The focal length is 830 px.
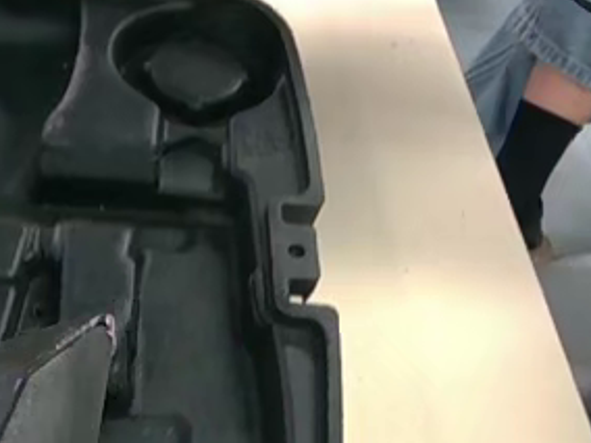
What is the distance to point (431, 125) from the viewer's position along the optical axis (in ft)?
1.048

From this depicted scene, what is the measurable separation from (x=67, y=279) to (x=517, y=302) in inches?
5.65

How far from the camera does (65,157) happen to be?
9.77 inches

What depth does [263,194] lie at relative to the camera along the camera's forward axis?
0.814 ft

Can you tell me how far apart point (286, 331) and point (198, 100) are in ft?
0.317

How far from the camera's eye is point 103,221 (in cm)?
25.2

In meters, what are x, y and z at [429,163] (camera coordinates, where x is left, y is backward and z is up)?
(-0.049, -0.305, 0.021)

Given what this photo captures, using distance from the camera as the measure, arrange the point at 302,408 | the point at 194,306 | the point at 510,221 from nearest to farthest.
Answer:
the point at 302,408, the point at 194,306, the point at 510,221

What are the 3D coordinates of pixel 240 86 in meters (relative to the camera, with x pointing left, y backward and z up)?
(0.019, -0.287, 0.046)

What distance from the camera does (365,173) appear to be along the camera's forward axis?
0.295m

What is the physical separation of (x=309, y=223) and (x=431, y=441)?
0.073 metres

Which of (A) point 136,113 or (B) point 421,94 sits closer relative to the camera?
(A) point 136,113

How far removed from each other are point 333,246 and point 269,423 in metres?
0.075

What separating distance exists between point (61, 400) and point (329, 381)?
0.128 metres

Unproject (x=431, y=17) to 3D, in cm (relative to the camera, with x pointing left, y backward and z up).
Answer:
(-6.0, -36.8, 8.9)

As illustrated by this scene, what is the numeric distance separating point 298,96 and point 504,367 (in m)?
0.109

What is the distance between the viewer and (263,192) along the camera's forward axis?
0.249 meters

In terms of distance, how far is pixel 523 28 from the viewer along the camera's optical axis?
0.941 metres

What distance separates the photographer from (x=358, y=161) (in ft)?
0.978

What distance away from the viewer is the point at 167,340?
23.1cm

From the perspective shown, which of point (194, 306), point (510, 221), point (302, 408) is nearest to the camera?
point (302, 408)

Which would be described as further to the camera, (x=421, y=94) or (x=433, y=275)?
(x=421, y=94)

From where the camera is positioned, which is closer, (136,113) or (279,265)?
(279,265)
